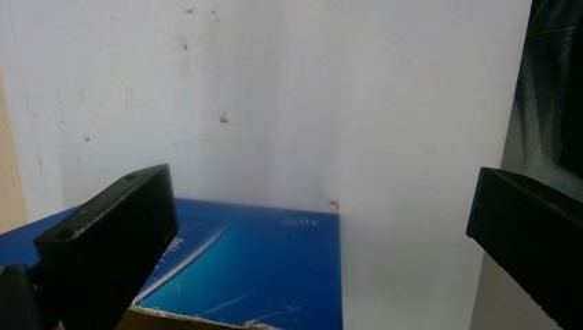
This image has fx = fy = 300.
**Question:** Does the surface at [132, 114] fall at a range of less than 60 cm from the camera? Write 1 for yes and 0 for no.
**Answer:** 1

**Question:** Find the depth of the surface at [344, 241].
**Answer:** 30.0 cm, roughly.

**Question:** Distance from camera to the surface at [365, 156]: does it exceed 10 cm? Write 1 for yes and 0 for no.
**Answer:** 1

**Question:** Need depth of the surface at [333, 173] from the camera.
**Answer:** Estimated at 28.7 cm.

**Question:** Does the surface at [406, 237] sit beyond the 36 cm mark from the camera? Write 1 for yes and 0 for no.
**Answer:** 0

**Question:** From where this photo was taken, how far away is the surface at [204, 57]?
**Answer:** 28.0 cm.

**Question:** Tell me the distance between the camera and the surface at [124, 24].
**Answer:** About 28.3 cm from the camera.

